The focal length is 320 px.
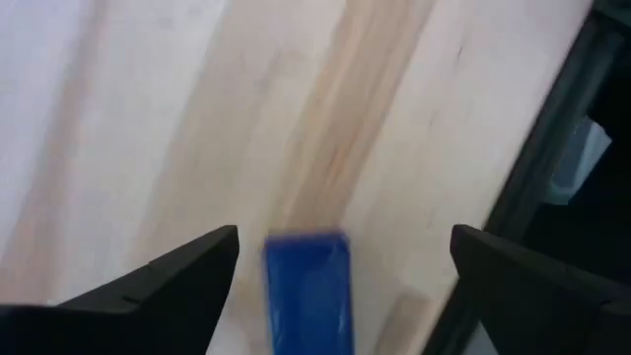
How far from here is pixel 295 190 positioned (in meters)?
0.137

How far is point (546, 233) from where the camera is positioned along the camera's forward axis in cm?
16.1

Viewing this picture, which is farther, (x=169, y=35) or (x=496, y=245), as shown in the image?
(x=169, y=35)

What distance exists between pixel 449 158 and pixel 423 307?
0.071 metres

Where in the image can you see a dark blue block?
(308, 290)

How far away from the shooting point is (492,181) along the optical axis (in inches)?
5.69

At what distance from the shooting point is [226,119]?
0.130 meters

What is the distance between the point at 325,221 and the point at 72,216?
0.105m

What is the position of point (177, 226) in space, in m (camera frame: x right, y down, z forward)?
(-0.059, 0.019, 0.134)

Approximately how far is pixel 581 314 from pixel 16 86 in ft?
0.613

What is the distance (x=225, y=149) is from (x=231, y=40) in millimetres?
43

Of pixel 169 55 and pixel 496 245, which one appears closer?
pixel 496 245

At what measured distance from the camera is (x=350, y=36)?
0.130 m

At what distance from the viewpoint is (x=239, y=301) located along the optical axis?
5.55 inches

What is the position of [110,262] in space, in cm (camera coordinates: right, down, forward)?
(-8.8, 3.5, 13.3)

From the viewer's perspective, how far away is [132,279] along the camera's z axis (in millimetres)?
67

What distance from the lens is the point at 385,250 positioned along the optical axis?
14.4 centimetres

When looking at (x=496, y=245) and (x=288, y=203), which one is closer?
(x=496, y=245)
